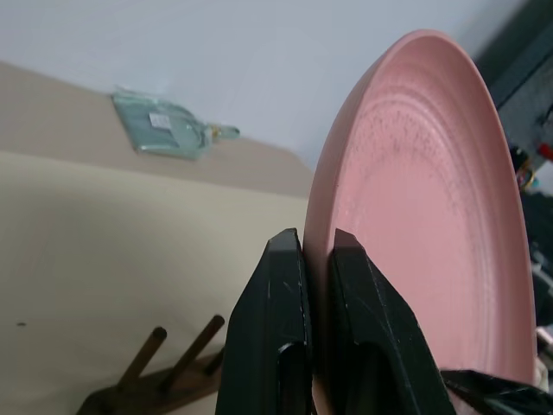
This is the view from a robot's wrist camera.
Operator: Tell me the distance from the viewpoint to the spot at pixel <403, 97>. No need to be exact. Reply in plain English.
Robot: It's roughly 6 inches from the lens.
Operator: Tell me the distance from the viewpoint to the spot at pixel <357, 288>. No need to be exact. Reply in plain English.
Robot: It's roughly 3 inches from the lens.
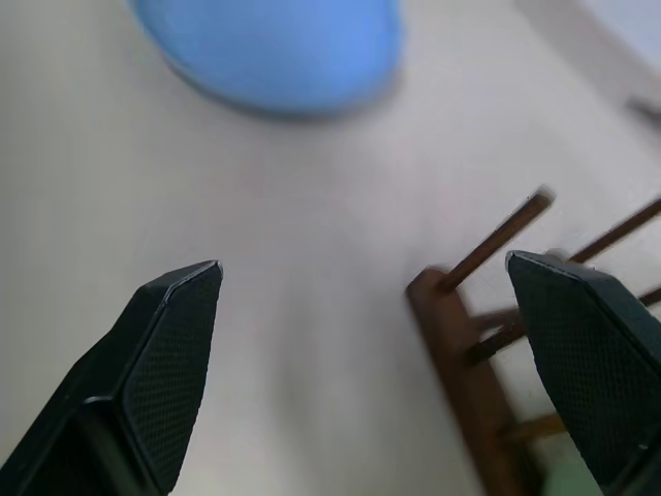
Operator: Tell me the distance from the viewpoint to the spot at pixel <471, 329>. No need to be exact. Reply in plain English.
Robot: It's roughly 8 inches from the lens.
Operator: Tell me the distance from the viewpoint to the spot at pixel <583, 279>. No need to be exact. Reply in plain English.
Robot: It's roughly 3 inches from the lens.
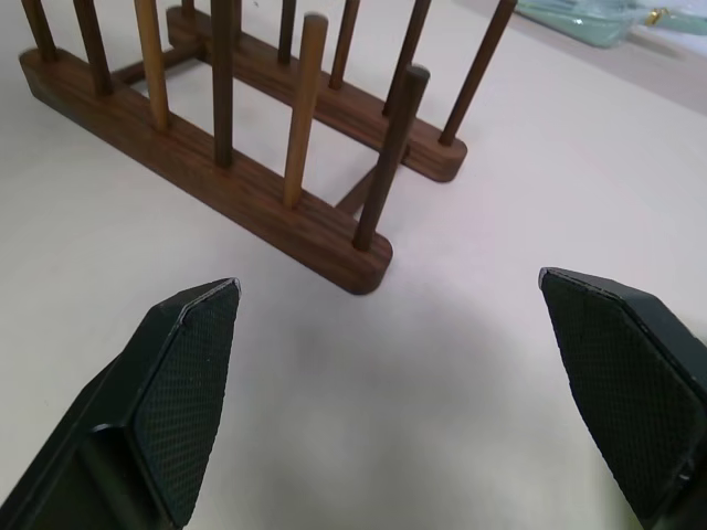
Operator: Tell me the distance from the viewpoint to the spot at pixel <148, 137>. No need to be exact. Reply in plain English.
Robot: It's roughly 8 inches from the lens.
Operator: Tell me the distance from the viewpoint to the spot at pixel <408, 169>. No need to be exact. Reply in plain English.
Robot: It's roughly 10 inches from the lens.
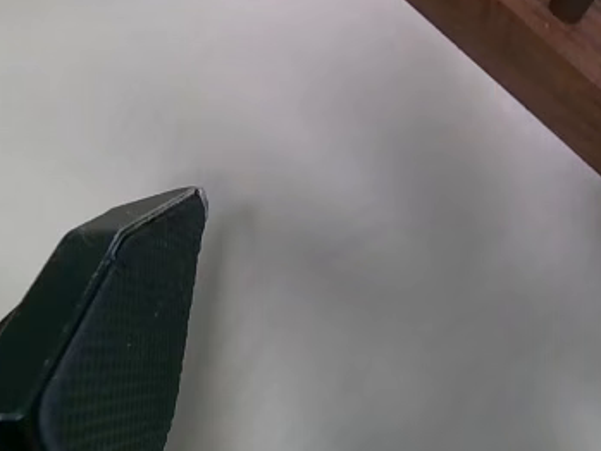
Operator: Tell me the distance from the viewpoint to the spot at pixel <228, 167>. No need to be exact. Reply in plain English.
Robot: It's roughly 5 inches from the lens.
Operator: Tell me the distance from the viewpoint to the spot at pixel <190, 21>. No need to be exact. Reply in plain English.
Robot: It's roughly 6 inches from the lens.
